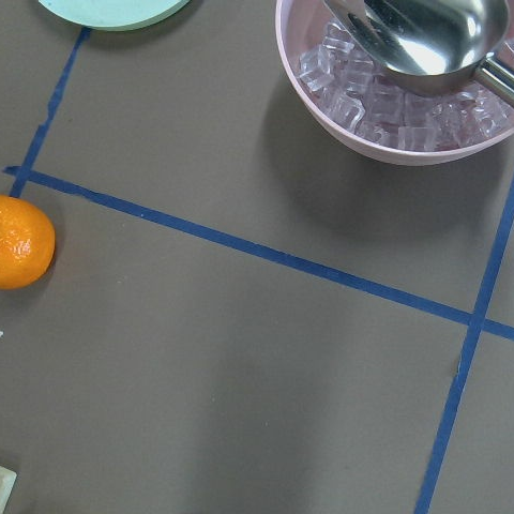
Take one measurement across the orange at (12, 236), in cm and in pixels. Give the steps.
Actual size ~ 7.0 cm
Edge pixels: (12, 197), (12, 288)
Apparent size = 288 - 197 = 91 px
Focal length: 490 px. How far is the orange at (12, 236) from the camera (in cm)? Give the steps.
Distance = focal length * actual size / apparent size = 490 * 7.0 / 91 = 37.7 cm
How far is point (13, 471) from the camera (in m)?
0.389
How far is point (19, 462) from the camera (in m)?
0.390
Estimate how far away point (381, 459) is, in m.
0.378
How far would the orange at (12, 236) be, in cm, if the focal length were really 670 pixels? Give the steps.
Distance = focal length * actual size / apparent size = 670 * 7.0 / 91 = 51.5 cm
